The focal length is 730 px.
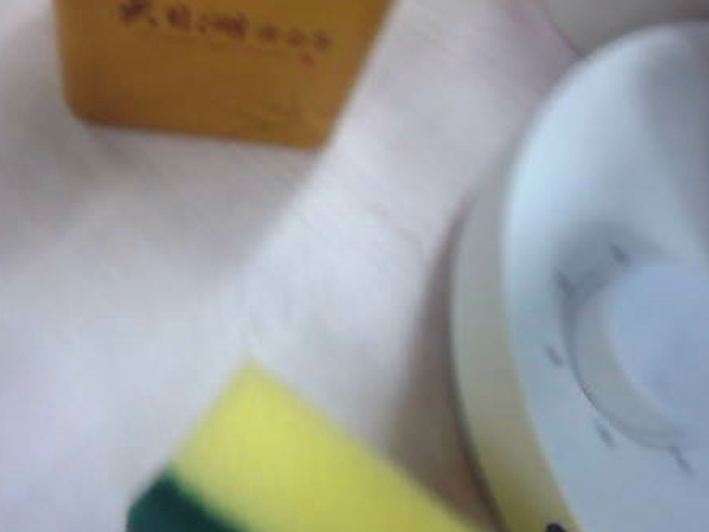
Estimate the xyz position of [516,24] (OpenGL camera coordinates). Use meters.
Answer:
(0.061, 0.091, -0.276)

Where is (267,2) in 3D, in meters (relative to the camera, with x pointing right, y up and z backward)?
(-0.020, 0.061, -0.168)

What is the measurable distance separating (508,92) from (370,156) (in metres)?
0.062

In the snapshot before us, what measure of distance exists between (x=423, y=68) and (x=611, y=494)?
0.510ft

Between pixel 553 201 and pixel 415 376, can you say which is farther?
pixel 415 376

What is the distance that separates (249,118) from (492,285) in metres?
0.086

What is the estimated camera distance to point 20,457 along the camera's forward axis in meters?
0.175

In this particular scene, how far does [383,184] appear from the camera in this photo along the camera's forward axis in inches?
9.20

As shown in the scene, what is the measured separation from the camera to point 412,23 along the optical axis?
26.3 cm

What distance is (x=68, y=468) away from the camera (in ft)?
0.580

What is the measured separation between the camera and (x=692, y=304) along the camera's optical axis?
16.9cm

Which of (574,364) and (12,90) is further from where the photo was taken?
(12,90)

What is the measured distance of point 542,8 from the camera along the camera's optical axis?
283mm

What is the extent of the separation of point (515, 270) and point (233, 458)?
0.282 feet

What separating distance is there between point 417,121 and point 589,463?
12.9cm

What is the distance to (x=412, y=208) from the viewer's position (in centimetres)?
23.3

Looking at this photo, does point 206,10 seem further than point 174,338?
No

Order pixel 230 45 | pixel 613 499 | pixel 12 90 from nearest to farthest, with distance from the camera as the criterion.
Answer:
pixel 613 499
pixel 230 45
pixel 12 90

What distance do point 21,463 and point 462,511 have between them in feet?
0.372

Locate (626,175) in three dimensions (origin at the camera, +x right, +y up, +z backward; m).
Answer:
(0.070, 0.023, -0.193)

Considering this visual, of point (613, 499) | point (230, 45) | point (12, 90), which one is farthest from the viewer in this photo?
point (12, 90)

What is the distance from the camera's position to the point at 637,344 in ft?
0.532

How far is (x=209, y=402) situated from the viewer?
7.56 inches
